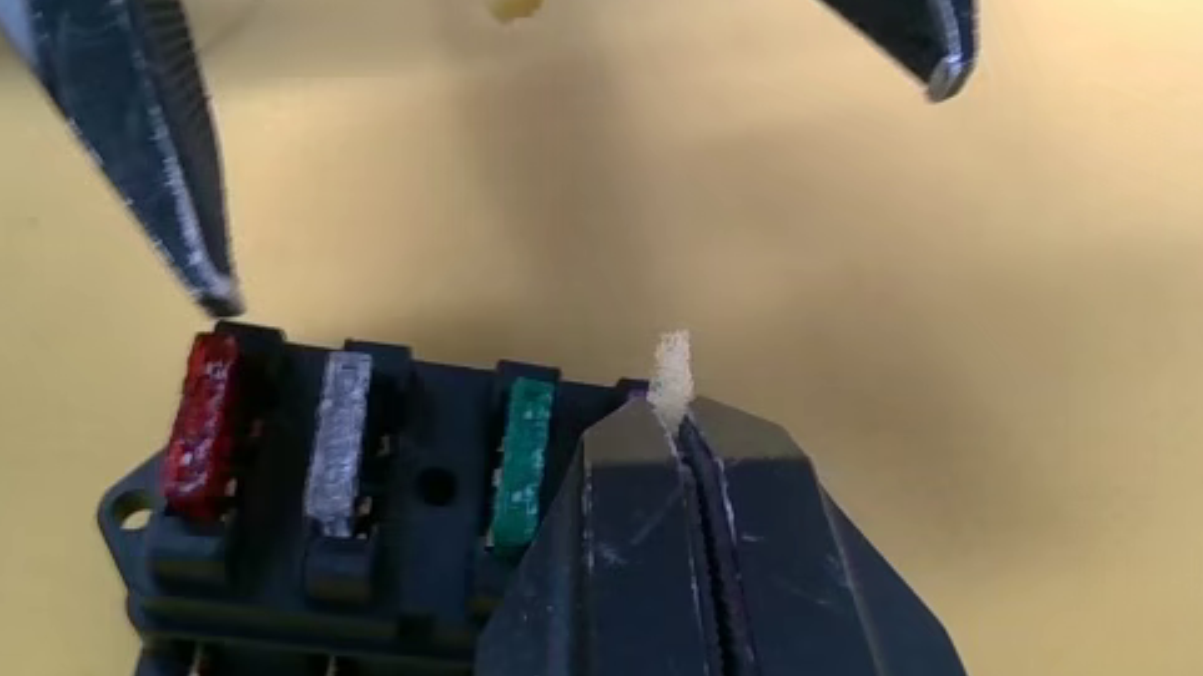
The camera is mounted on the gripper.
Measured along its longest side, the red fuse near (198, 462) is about 0.022 m.
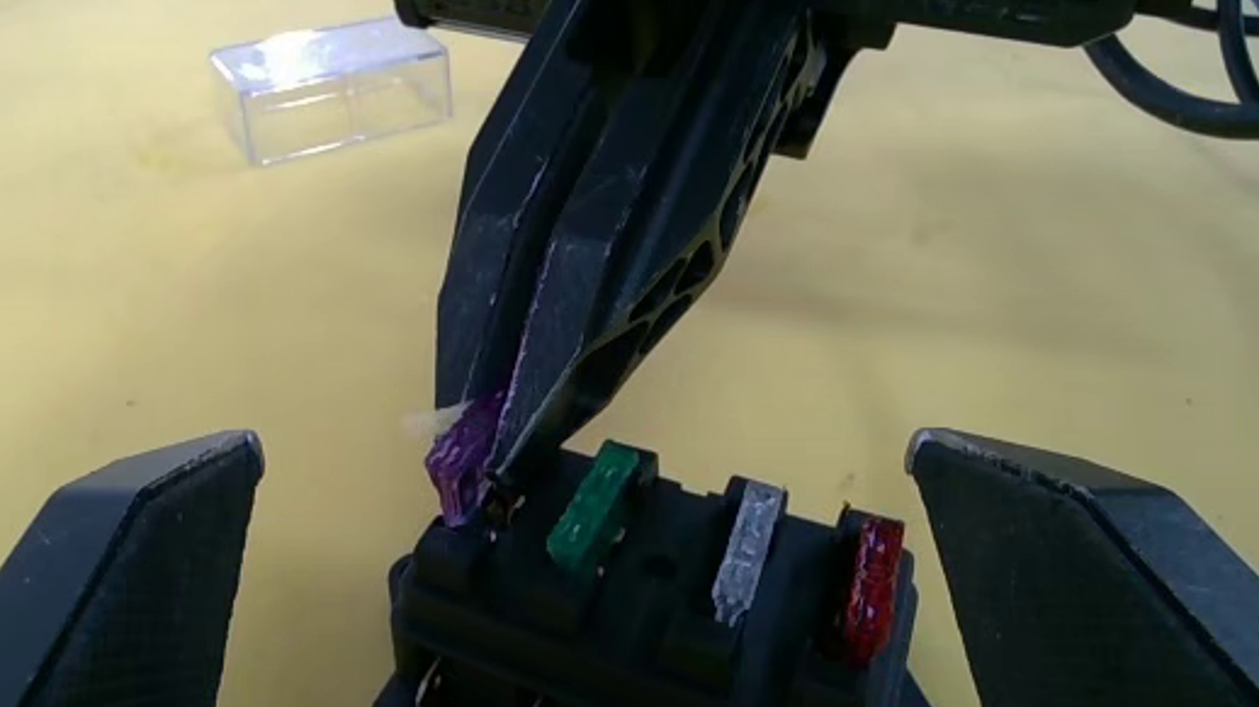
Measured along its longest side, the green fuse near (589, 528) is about 0.018 m.
